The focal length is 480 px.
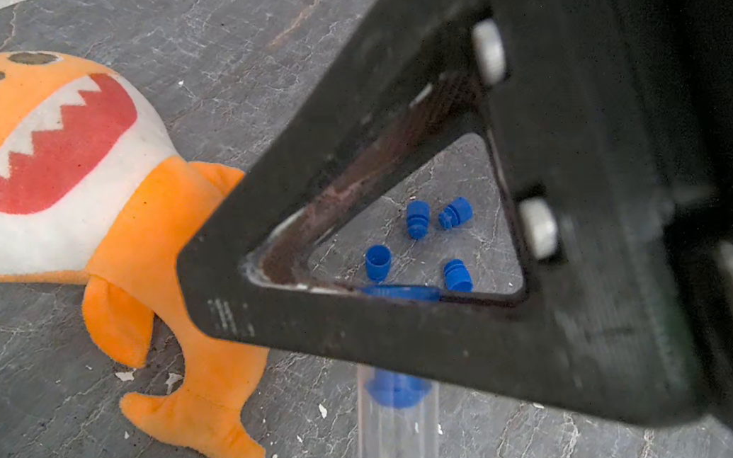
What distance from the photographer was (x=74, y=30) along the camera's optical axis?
1.379 feet

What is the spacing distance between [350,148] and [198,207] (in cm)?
18.8

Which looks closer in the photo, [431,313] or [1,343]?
[431,313]

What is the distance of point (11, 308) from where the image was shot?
27.5 cm

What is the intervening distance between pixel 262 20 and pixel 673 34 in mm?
438

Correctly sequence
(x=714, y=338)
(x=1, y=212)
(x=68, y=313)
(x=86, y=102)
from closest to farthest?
(x=714, y=338), (x=1, y=212), (x=86, y=102), (x=68, y=313)

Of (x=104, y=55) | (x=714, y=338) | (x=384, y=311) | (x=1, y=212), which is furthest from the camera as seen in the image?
(x=104, y=55)

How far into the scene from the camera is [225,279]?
0.274 ft

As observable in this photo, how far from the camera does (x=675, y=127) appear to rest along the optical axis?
0.163ft

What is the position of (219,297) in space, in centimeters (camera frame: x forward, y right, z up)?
(8.4, -2.5, -1.2)

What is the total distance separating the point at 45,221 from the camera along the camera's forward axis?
228 mm

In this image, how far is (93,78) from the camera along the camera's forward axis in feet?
0.844

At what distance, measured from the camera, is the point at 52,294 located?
0.281m

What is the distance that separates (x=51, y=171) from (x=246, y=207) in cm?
19.0

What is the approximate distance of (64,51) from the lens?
0.406 meters

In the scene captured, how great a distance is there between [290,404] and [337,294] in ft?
0.638

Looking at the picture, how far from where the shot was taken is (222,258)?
0.274ft

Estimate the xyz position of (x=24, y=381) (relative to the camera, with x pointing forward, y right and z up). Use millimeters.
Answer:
(252, -175, -75)

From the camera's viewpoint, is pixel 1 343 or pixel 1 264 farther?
pixel 1 343

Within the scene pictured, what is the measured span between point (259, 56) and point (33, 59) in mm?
186

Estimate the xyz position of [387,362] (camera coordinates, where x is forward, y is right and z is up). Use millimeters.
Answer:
(68, 3, -18)

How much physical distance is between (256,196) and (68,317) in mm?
248

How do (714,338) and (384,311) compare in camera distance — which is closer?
(714,338)
